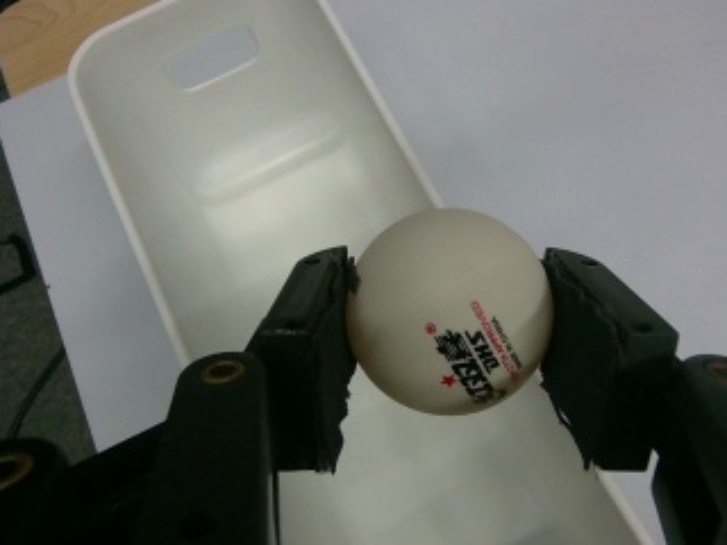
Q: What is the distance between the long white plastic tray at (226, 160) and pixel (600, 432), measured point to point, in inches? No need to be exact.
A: about 9 inches
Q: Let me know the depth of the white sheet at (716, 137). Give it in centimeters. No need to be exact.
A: about 24 centimeters
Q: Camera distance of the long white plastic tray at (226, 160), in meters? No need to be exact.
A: about 0.27 meters
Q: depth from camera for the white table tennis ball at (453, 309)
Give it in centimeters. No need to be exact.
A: about 8 centimeters
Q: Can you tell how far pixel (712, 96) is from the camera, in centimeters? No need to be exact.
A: about 25 centimeters
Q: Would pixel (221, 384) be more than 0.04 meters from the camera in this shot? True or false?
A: true
